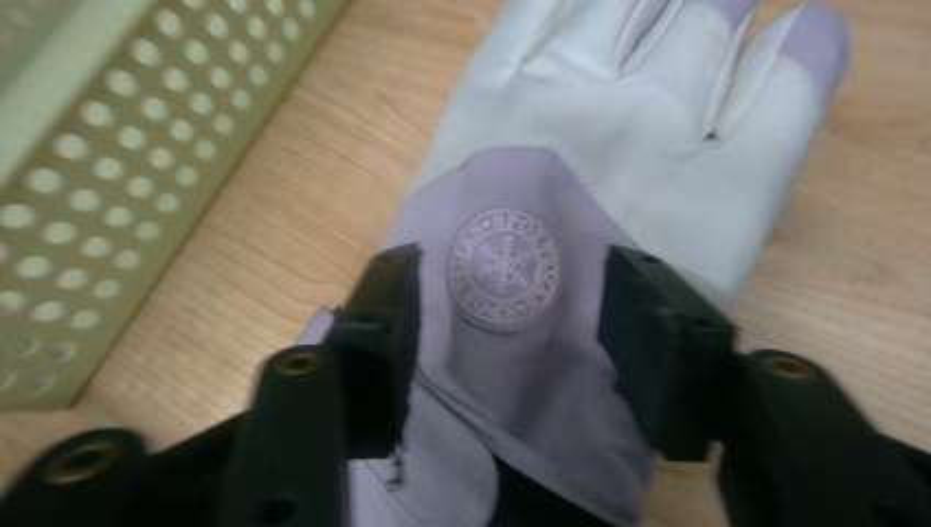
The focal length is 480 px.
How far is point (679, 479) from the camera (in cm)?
15.9
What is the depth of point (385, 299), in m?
0.08
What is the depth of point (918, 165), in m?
0.18
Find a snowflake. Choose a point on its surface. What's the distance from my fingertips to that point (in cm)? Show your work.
Where the fingertips would meet: at (502, 290), depth ≈ 11.2 cm
Snowflake: at (506, 264), depth ≈ 9.6 cm
Forward = object depth − fingertip depth = 9.6 − 11.2 = -1.6 cm
Right of the fingertips ≈ -0.1 cm
Down from the fingertips ≈ -0.6 cm
Total distance = √(forward² + right² + down²) = √((-1.6)² + (-0.1)² + (-0.6)²) = 1.7 cm
